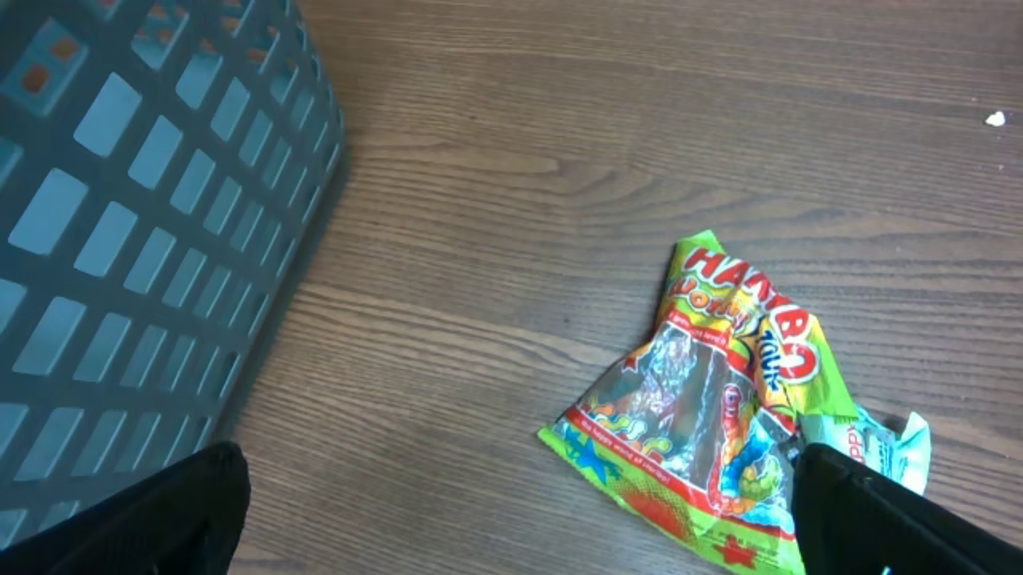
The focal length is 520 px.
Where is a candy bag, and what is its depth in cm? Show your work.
Pixel: (676, 433)
Opposite edges: (654, 523), (808, 315)
Size in pixels = √((808 − 654)² + (523 − 315)²) = 259 px
Physical size ≈ 13.4 cm
Depth = focal length × physical size ÷ size in pixels = 520 × 13.4 ÷ 259 = 26.9 cm
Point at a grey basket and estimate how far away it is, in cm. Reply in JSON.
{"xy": [171, 130], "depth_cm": 19.7}
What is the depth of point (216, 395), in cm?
27.6
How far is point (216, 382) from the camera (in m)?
0.27
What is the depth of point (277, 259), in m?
0.29
